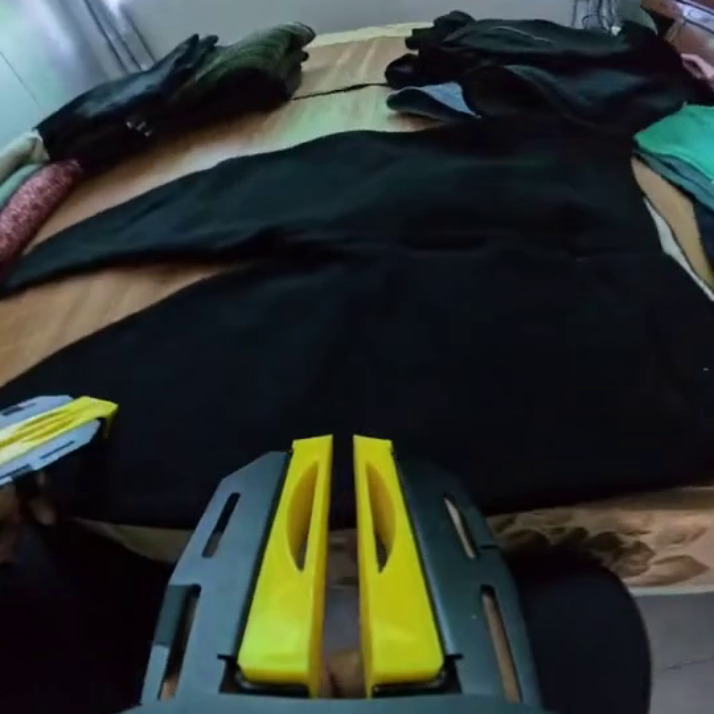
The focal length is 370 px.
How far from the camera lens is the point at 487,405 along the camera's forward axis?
0.232 m

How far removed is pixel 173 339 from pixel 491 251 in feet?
0.972

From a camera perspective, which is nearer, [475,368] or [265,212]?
[475,368]

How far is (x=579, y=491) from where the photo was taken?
0.193m

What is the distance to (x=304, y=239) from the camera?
13.77 inches

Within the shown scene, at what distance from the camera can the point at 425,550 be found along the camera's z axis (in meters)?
0.073

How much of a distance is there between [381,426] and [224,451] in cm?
11.0

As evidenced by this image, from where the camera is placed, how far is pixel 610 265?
29.8 cm

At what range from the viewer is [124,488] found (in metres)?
0.243

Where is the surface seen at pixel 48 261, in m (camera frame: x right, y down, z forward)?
(-0.566, -0.221, 0.552)

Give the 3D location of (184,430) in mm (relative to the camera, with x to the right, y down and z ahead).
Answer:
(-132, 51, 260)

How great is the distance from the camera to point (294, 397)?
255 mm

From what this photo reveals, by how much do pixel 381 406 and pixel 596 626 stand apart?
19.5 centimetres

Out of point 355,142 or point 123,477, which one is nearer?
point 123,477

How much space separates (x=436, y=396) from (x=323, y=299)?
0.423 feet

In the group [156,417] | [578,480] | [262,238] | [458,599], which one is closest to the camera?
[458,599]

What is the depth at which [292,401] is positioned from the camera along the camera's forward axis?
25.3 cm

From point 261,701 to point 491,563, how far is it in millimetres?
56

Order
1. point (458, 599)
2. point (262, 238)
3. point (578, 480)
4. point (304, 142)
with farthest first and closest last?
point (304, 142) → point (262, 238) → point (578, 480) → point (458, 599)

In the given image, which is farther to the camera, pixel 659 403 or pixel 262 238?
pixel 262 238

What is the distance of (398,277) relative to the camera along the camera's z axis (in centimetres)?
31.1

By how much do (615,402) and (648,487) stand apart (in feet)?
0.200

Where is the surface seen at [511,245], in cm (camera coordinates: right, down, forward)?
(13.7, -10.6, 32.0)
